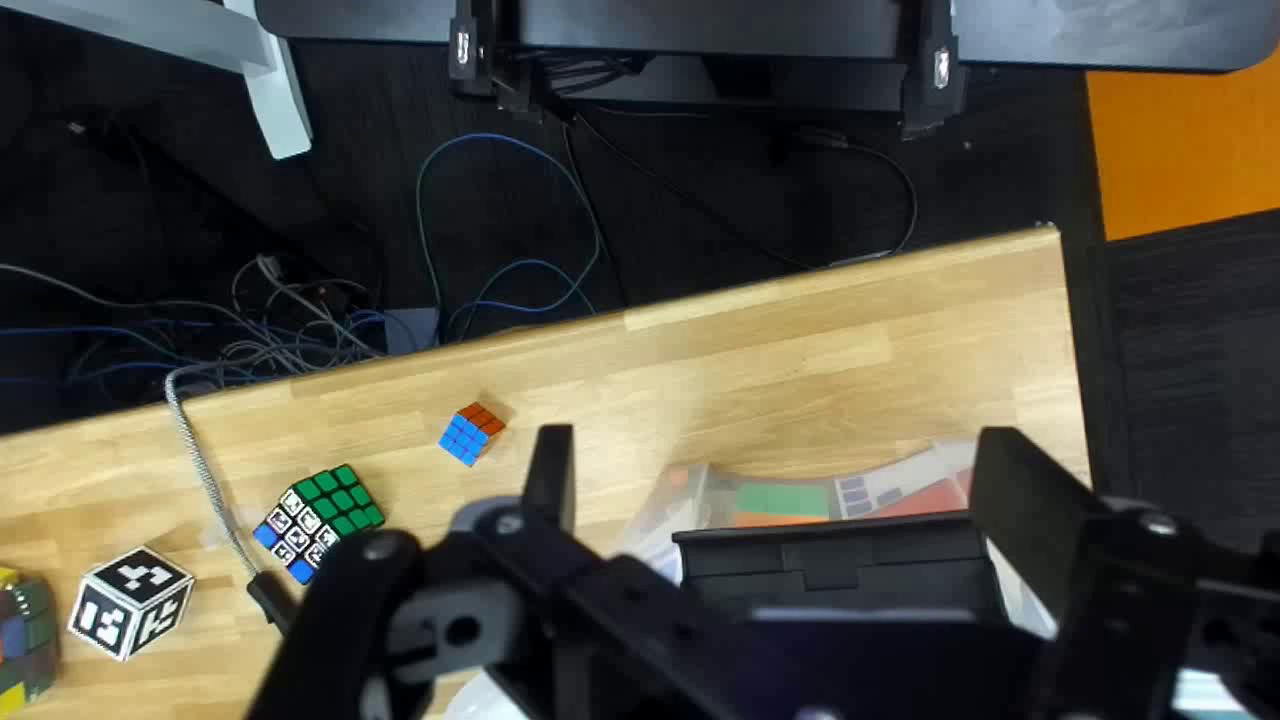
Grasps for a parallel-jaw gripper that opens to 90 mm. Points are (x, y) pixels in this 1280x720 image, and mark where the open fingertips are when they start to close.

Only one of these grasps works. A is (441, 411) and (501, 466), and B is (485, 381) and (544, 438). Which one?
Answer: A

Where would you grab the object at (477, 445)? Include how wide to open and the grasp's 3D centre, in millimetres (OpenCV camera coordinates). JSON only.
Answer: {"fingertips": [[448, 408], [505, 452]], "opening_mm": 52, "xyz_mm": [-118, 48, 532]}

